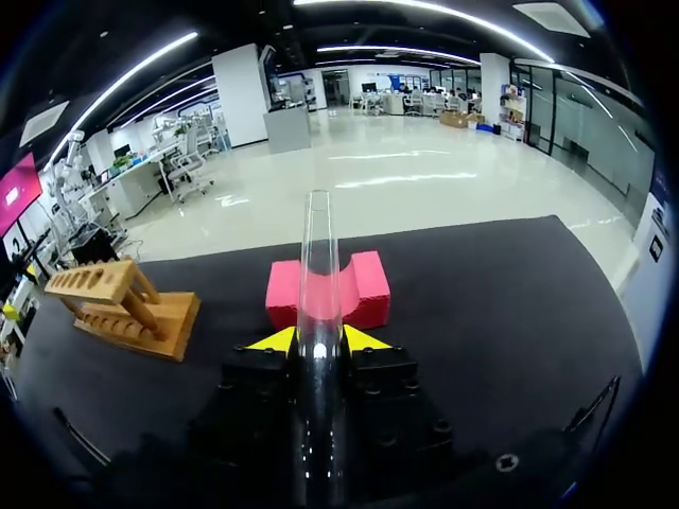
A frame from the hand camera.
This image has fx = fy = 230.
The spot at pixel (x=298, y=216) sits 72.9 inches from the camera.
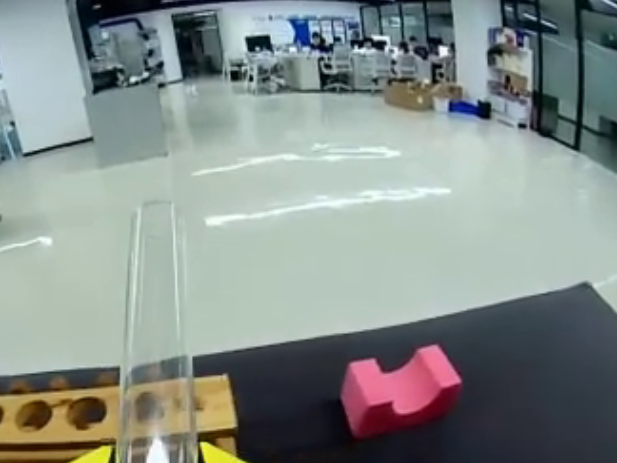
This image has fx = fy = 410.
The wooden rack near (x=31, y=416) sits 6.2 inches from the camera.
